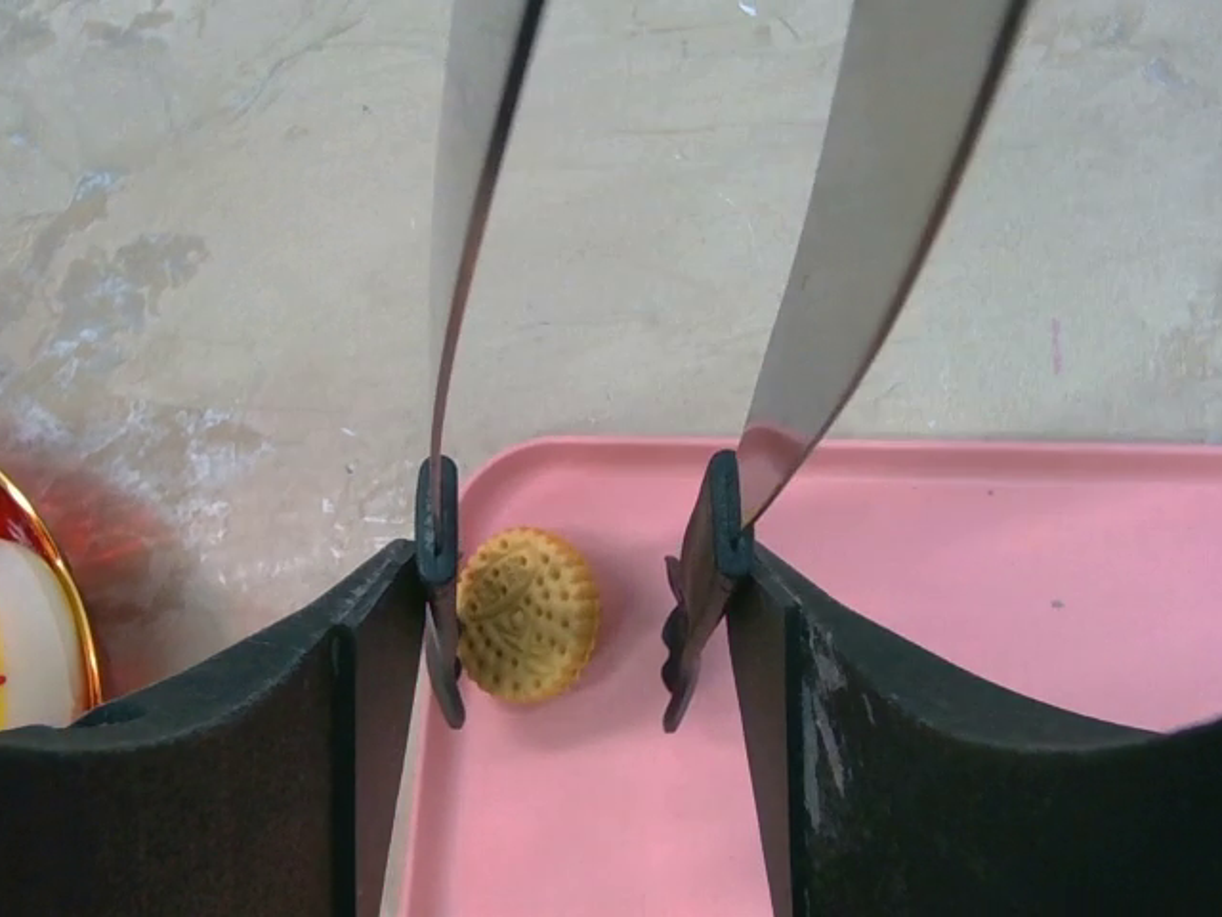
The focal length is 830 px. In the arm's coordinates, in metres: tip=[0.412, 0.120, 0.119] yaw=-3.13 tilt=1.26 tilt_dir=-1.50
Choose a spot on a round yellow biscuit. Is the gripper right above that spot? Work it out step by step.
Round yellow biscuit: at (516, 669)
Where the gripper would land: (645, 639)
Gap right in the picture ≈ -0.024 m
Gap up in the picture ≈ -0.015 m
Picture right, in the arm's axes = (cos(yaw), sin(yaw)) = (cos(-3.13), sin(-3.13)) = (-1.000, -0.012)
Picture up, in the arm's axes = (-sin(yaw), cos(yaw)) = (0.012, -1.000)
Move = gap right × picture right + gap up × picture up = -0.024 × (-1.000, -0.012) + (-0.015) × (0.012, -1.000) = (0.024, 0.015) m
New position = tip + move = (0.412, 0.120) + (0.024, 0.015) = (0.436, 0.135) m
Distance to move = √(0.024² + 0.015²) = 0.028 m
Lined up (within 0.02 m)? 0.028 ≥ 0.02, so no
